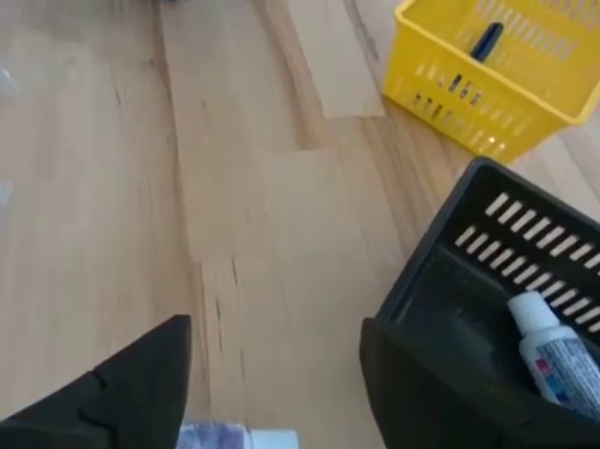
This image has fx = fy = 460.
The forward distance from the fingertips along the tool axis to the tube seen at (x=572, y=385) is 68 millimeters.
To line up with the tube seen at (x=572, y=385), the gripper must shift right.
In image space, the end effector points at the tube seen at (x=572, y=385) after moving down.
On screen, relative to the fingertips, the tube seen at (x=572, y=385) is lower.
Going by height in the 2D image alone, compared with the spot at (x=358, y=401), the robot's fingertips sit higher.
